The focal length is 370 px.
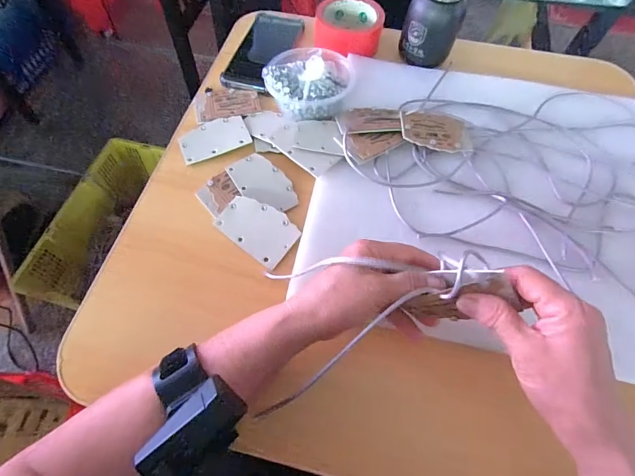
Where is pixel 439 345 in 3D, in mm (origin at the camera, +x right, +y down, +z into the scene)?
(115, 101, 371)

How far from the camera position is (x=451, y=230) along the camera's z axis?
400mm

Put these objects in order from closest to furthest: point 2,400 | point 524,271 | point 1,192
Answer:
1. point 524,271
2. point 2,400
3. point 1,192

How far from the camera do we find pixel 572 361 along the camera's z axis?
0.249 m

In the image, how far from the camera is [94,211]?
101.9 cm

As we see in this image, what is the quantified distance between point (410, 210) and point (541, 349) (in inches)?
7.44

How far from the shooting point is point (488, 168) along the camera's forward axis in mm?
441

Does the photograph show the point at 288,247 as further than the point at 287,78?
No

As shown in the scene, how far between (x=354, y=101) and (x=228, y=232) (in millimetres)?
241

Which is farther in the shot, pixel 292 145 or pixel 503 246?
pixel 292 145

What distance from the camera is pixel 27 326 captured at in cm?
98.1

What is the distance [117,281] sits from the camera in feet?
1.250

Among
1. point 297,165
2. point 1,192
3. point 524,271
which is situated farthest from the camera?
point 1,192

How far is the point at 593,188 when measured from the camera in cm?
43.7

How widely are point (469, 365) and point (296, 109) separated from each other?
1.088 ft

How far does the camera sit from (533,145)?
0.458 metres

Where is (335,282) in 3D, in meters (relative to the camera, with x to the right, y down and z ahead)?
(0.013, 0.034, 0.295)

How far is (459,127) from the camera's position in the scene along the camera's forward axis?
0.457 metres

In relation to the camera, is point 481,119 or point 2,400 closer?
point 481,119

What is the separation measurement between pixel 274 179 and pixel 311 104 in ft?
0.339

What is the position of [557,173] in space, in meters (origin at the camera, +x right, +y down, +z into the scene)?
(0.276, -0.076, 0.444)

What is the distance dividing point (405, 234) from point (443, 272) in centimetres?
9.7

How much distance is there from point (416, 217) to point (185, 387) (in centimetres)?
27.5
